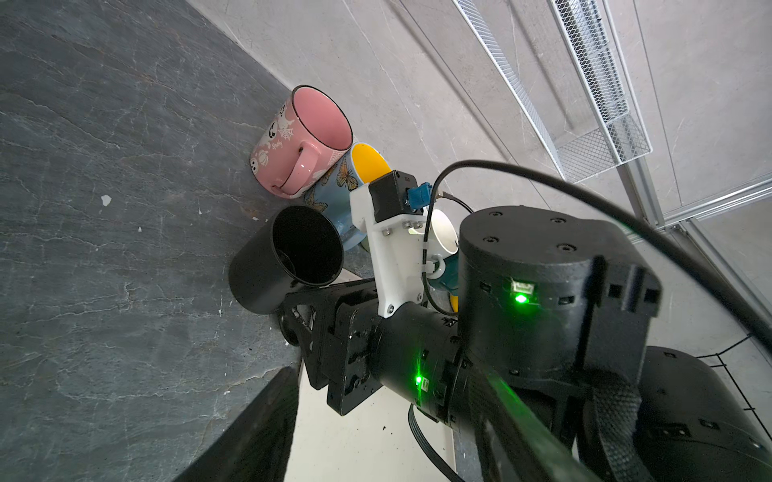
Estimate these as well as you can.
Sliding the camera sideways to get the black mug out of the shot quickest, which way should it move, right or left?
A. left
B. right
B
With a dark bar growing down from the image's top, would the black mug stay uncovered longer than the handle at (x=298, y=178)?
A. yes
B. no
A
Is the black mug closer to the image's left edge than to its right edge?
A. no
B. yes
B
